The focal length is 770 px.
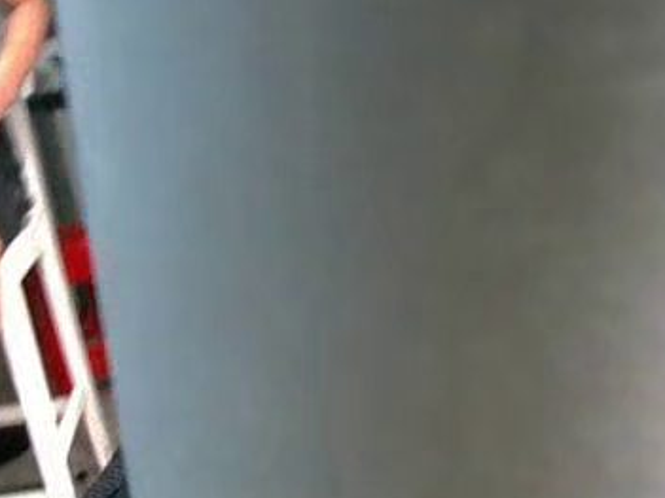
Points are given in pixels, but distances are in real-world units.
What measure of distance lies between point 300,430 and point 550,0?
0.107 ft

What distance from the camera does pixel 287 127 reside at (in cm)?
4.8

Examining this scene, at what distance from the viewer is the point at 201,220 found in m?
0.052

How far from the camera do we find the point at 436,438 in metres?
0.053

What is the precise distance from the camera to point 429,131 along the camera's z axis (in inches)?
1.87

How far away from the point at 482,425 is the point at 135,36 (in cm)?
3.5

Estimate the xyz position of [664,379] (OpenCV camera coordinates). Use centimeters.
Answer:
(2.2, 0.9, 5.2)

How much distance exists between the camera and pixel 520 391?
0.052 meters

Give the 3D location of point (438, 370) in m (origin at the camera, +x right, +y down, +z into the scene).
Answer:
(0.007, 0.008, 0.051)

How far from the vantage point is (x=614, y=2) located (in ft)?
0.149

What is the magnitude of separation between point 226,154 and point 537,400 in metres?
0.027

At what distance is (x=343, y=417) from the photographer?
5.3cm

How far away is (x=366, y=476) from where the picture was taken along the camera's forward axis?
0.055 meters

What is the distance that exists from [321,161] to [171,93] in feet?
0.036

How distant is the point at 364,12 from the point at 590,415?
30mm

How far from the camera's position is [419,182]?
0.048 metres

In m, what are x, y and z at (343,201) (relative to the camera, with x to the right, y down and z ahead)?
(0.001, -0.003, 0.049)
